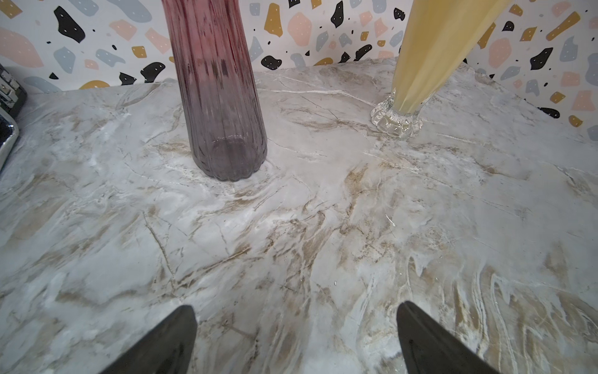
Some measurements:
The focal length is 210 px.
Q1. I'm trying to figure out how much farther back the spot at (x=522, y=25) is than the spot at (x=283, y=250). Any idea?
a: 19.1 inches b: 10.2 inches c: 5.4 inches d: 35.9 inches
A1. b

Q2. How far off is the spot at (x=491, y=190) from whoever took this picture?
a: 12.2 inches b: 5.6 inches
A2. a

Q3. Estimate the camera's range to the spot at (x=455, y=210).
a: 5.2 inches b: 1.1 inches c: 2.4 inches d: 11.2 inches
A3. d

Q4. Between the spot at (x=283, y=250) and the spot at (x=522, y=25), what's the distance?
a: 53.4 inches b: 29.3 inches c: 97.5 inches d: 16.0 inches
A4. b

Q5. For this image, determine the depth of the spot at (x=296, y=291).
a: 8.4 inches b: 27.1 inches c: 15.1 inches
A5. a

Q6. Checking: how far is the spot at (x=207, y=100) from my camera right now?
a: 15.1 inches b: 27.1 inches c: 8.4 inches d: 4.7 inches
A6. c

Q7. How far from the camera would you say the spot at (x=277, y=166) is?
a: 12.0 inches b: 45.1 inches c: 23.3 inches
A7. a

